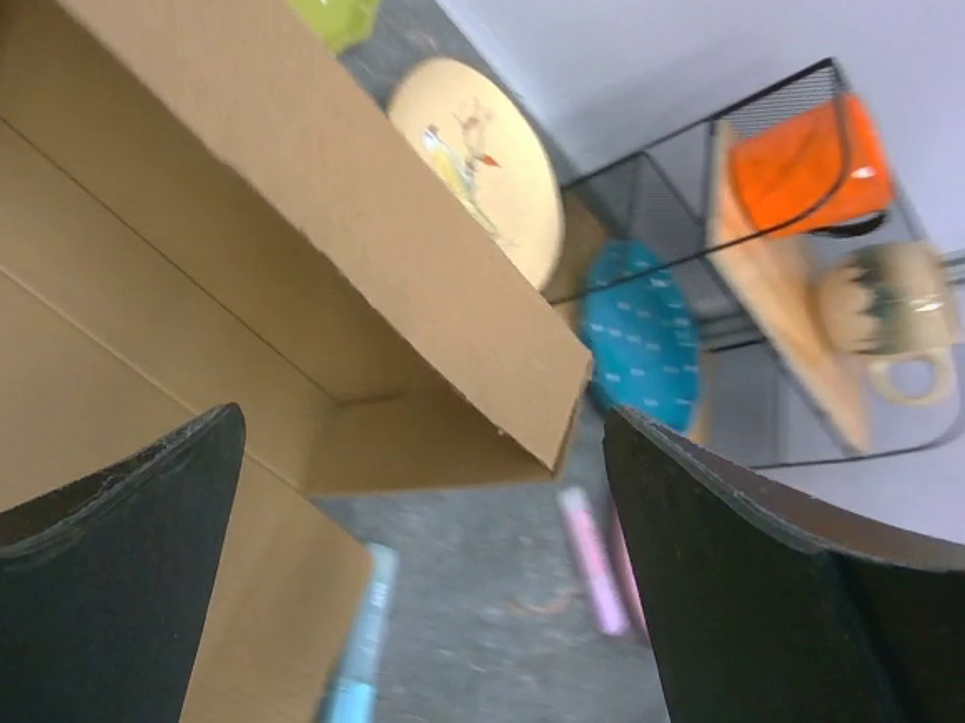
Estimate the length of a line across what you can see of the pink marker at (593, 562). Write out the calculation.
True size ≈ 11.9 cm
Opposite edges: (569, 489), (618, 634)
Size in the image = sqrt((618 - 569)^2 + (634 - 489)^2) = 153 px
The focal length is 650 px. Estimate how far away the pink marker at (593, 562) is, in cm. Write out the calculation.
Distance = focal length * true size / size in the image = 650 * 11.9 / 153 = 50.6 cm
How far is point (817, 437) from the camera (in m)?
0.647
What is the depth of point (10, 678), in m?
0.066
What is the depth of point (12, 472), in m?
0.275
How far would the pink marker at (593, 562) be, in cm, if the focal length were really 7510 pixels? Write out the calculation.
Distance = focal length * true size / size in the image = 7510 * 11.9 / 153 = 584.1 cm
